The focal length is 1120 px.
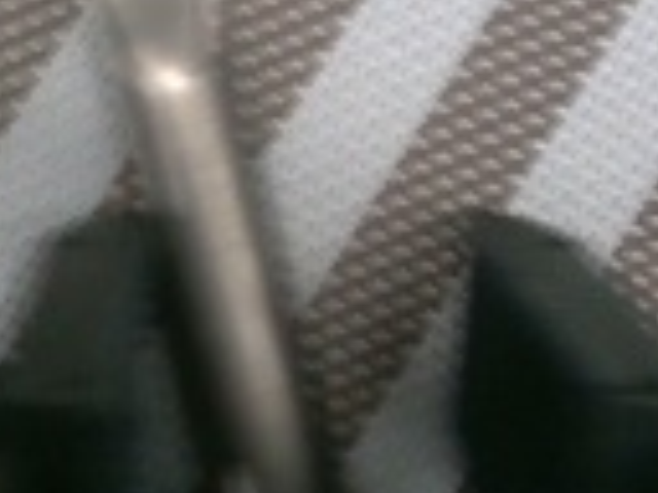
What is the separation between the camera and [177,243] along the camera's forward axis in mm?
100

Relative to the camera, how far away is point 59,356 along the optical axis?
0.071 meters

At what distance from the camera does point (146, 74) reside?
10.5cm

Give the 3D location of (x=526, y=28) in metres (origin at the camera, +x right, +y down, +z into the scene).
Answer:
(0.019, -0.021, 0.111)

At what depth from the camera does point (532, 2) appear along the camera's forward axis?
4.35 inches

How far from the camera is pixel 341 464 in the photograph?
10.6 cm

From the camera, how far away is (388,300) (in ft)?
0.360

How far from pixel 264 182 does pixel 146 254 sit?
0.054ft

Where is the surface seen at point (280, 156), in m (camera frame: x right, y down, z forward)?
(-0.005, -0.009, 0.108)

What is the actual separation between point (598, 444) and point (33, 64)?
63 millimetres

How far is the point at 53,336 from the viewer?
0.073 metres

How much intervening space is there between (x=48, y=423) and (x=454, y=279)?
5.3cm

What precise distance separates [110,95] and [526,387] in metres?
0.049

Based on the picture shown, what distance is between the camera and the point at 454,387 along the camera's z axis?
0.109 meters

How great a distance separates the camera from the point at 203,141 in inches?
4.14

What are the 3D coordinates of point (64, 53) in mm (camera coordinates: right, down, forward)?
(-26, -19, 105)
